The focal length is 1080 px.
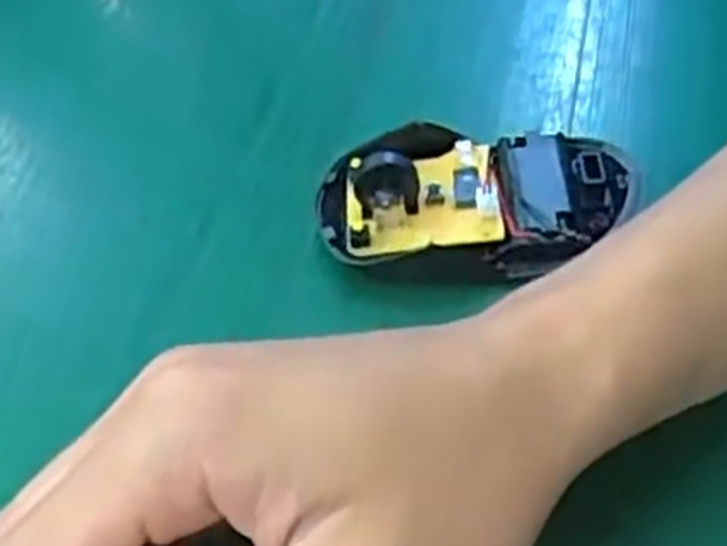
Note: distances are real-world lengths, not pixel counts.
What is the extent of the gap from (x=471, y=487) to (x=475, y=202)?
0.444 ft

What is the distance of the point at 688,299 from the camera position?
0.783ft

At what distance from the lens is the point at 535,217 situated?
0.316 meters

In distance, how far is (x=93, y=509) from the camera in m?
0.197

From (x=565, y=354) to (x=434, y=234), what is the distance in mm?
106

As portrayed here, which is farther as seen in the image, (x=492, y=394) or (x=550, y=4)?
(x=550, y=4)

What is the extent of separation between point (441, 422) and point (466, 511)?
17 mm

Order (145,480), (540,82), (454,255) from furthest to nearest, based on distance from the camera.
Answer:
1. (540,82)
2. (454,255)
3. (145,480)

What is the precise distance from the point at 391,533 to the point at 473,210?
14.4 cm

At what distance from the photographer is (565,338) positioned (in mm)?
224

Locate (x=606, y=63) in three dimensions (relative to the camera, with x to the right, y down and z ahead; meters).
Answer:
(0.089, -0.077, 0.386)

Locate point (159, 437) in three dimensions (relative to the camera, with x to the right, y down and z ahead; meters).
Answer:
(-0.036, 0.029, 0.199)

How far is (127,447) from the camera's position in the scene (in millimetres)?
200

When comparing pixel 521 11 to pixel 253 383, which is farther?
pixel 521 11

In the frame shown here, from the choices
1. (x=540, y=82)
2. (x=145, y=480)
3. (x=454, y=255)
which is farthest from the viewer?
(x=540, y=82)

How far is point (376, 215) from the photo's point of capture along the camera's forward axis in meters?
0.325

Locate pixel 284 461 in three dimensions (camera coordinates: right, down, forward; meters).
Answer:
(-0.014, 0.033, 0.197)

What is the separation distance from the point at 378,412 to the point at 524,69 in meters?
0.216

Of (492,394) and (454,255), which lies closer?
(492,394)

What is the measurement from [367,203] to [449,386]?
0.410ft

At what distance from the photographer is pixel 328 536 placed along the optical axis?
195 mm

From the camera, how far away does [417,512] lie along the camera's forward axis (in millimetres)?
198

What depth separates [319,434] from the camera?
0.655ft
